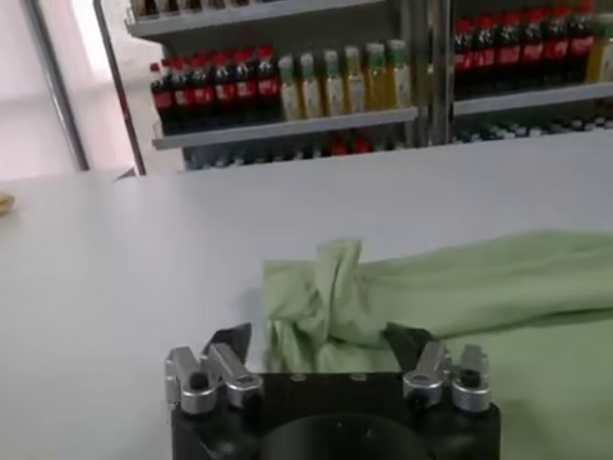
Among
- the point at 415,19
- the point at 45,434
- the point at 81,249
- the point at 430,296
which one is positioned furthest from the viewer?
the point at 415,19

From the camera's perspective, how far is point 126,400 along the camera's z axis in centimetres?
22.2

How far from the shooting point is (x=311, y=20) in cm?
147.1

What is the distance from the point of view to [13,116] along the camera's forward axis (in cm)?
189.2

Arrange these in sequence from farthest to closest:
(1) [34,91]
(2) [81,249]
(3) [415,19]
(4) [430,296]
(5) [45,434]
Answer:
(1) [34,91], (3) [415,19], (2) [81,249], (4) [430,296], (5) [45,434]

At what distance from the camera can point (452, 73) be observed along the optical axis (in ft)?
3.865

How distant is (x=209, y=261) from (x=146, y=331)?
0.312 ft

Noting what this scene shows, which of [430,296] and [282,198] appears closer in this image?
[430,296]

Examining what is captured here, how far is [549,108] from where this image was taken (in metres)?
1.501

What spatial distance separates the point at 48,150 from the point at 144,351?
209.9 centimetres

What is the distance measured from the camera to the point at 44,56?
178.3 cm

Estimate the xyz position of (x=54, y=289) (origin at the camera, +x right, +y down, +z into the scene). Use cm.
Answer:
(-21.5, 5.1, 34.3)

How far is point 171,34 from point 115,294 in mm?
1431

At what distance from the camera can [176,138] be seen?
135.6 cm

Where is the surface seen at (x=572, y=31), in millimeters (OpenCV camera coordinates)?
(798, -593, 1237)

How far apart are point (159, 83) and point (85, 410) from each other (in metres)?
1.258

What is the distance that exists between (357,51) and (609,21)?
738mm

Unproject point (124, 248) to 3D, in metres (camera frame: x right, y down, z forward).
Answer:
(-0.181, 0.018, 0.403)

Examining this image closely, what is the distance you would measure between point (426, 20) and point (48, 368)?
1.264 m

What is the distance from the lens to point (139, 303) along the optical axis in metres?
0.311

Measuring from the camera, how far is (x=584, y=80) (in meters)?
1.296

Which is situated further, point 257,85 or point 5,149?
point 5,149

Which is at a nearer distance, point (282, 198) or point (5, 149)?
point (282, 198)
